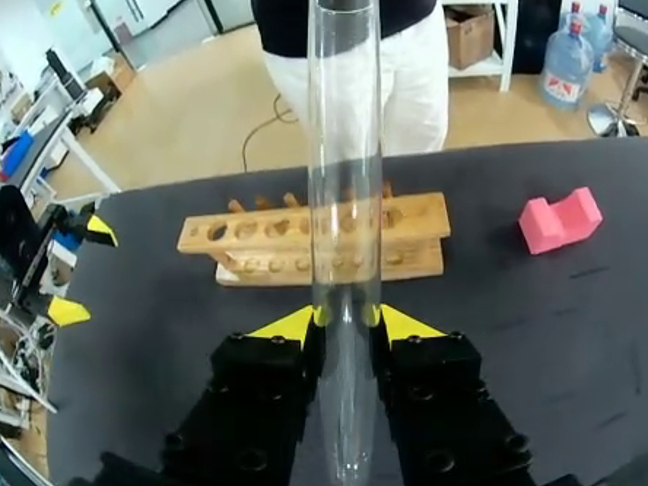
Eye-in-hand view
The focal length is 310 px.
### So how far away from us is the surface at (359, 54) in this picture?
A) 0.16 m
B) 0.31 m
C) 0.08 m
C

### Tell me how far into the scene the surface at (234, 419) sits, measured from the camera.
A) 0.03 m
B) 0.06 m
B

### farther from camera: the surface at (145, 102) than the surface at (212, 101)?
A) No
B) Yes
B

### How far is the surface at (184, 162) from where the picture was taken?
A) 1.77 m
B) 1.15 m
A

